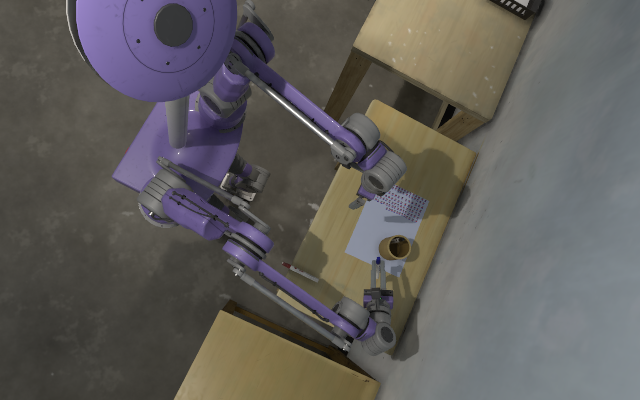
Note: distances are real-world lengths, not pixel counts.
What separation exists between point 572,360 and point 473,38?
133.1 cm

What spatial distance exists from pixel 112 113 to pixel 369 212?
1451mm

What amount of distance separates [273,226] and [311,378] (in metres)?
0.95

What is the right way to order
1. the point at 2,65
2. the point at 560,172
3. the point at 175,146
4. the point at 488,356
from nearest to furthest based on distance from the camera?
the point at 488,356, the point at 560,172, the point at 175,146, the point at 2,65

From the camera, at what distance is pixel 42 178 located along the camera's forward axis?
2.12 meters

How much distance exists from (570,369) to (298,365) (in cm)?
88.1

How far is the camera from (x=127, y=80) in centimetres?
64.0

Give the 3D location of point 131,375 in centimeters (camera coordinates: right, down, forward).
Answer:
(-85.9, 80.0, 204.3)

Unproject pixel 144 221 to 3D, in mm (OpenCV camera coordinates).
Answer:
(-848, 104, 2165)

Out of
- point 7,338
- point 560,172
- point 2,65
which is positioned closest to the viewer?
point 560,172

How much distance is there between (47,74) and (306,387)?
1.94 meters

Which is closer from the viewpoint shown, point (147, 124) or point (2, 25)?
point (147, 124)

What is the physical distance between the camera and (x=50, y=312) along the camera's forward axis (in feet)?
6.67

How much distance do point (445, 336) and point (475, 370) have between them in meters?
0.21

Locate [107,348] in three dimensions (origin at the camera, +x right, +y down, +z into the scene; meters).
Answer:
(-0.970, 0.678, 2.046)

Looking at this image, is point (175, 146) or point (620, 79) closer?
point (620, 79)

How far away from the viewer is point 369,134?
94.1 cm

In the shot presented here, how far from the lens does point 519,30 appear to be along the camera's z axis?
1.77 metres

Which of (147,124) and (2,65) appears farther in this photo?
(2,65)

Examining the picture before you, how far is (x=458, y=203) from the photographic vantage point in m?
1.62

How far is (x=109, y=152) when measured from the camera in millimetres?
2193

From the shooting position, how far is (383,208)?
1.58 m

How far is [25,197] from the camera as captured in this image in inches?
82.62
